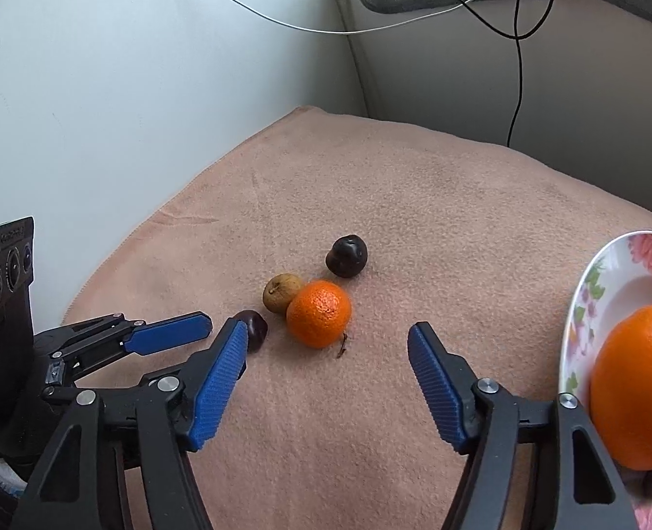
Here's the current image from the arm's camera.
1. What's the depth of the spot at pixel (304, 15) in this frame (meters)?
about 0.312 m
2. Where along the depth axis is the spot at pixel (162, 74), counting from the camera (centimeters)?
about 23.4 cm
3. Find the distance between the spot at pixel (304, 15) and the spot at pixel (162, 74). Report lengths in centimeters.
about 22.1 cm
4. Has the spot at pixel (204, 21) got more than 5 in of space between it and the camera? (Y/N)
Y
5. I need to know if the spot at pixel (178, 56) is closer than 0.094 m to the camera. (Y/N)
N
